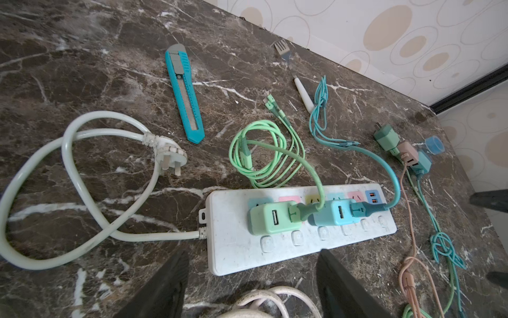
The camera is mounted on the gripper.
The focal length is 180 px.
As seen from the camera, a string stretched from the gripper to the blue charger plug @ (334, 214) would run in which direction, left or right?

Right.

With the camera's leftward direction counted as positive, is the sideways correction the gripper needs to line up with the fork @ (282, 49) negative or positive?

Negative.

Assuming identical actual sizes, which would cover fewer pixels: the fork @ (282, 49) or the blue charger plug @ (334, 214)?

The fork.

Trimming the image from the top edge downward, which of the blue charger plug @ (334, 214) or the fork @ (282, 49) stays visible longer?

The blue charger plug.

